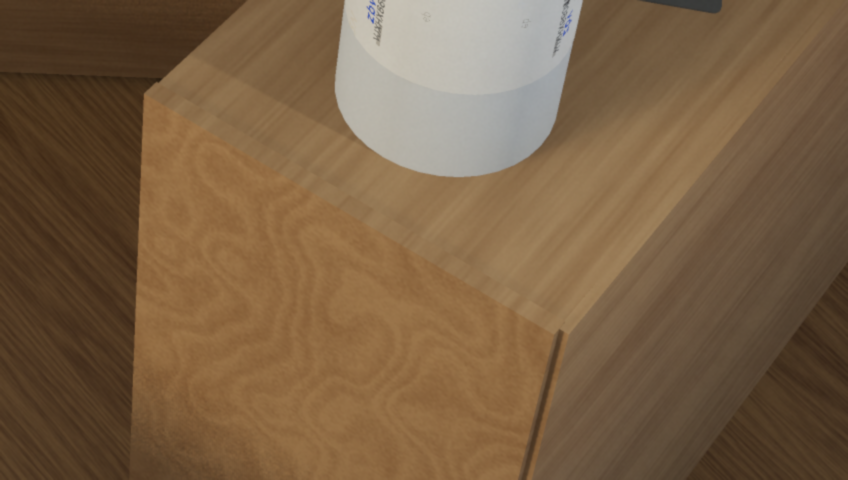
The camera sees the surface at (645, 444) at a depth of 1007 millimeters.
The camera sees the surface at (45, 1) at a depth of 1214 millimeters.
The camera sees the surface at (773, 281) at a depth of 1076 millimeters.
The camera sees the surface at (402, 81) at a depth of 799 millimeters.
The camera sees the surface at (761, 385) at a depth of 1182 millimeters.
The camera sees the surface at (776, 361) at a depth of 1192 millimeters.
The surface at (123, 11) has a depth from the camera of 1222 millimeters.
